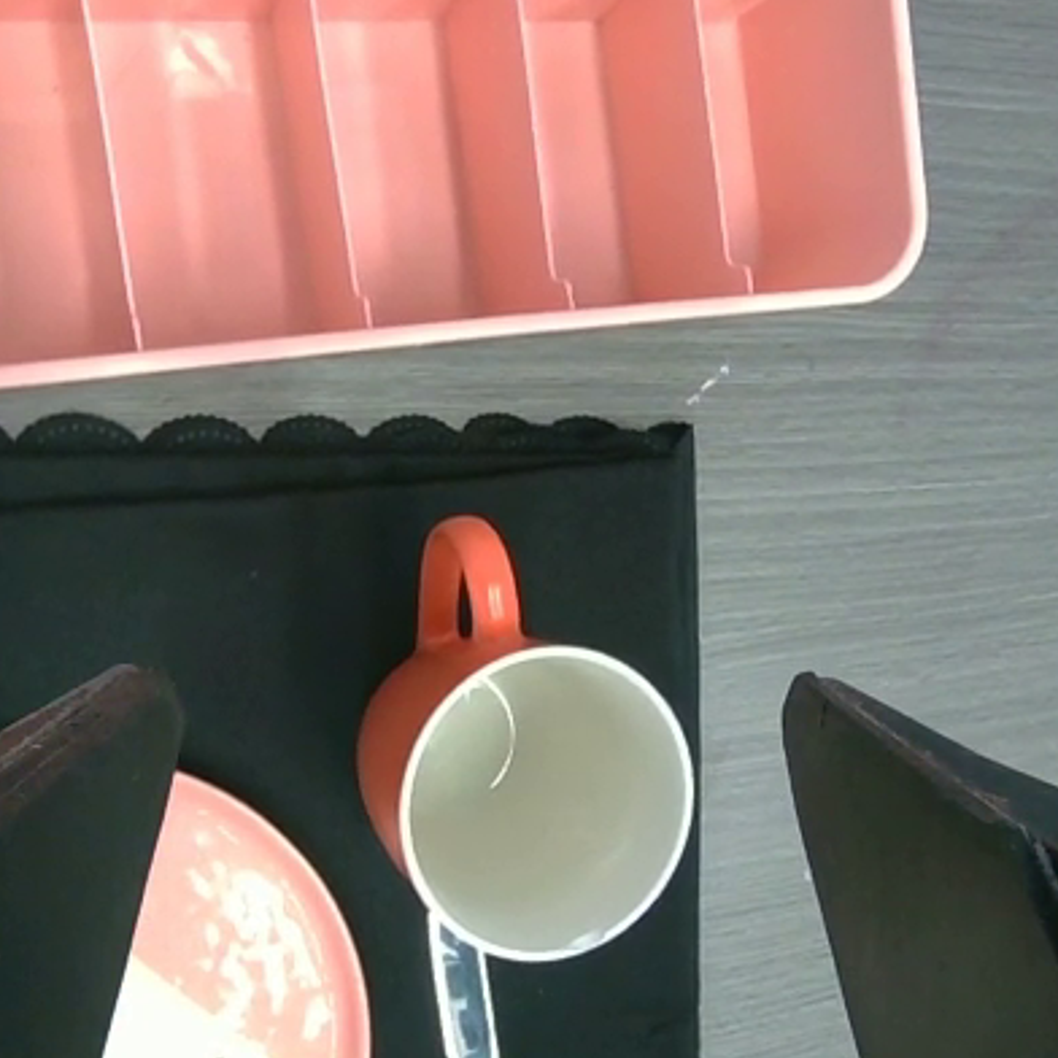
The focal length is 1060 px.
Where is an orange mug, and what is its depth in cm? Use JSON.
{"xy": [527, 765], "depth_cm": 35.7}
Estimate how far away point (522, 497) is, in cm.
36.8
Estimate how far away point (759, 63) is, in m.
0.39
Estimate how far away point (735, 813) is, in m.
0.42
